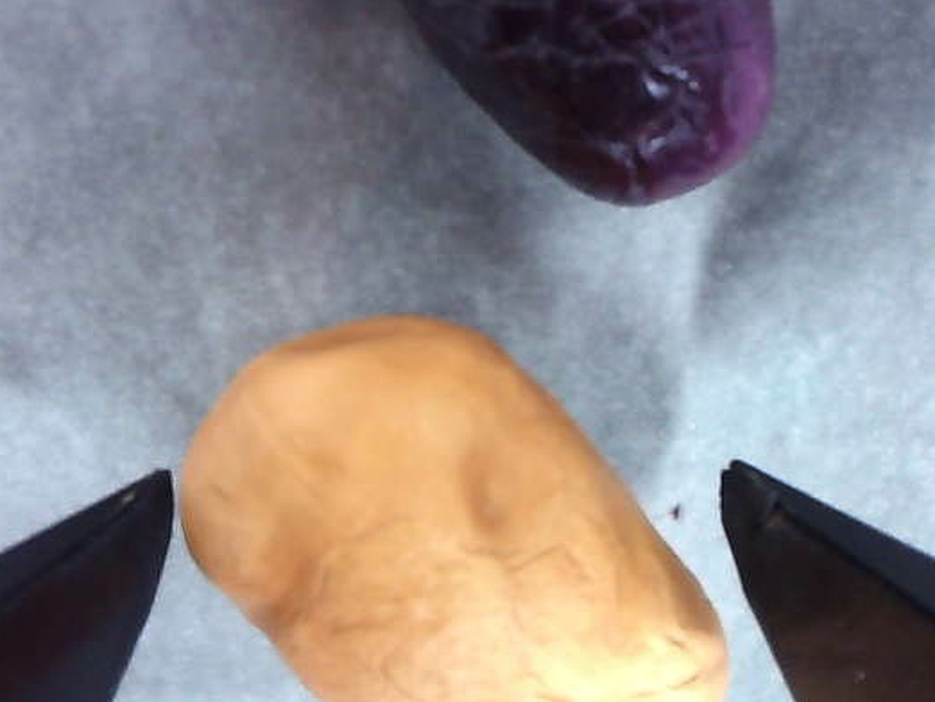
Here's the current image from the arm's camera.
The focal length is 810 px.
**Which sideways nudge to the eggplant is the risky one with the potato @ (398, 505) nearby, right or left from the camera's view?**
Left.

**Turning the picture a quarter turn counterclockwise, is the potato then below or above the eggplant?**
Below.

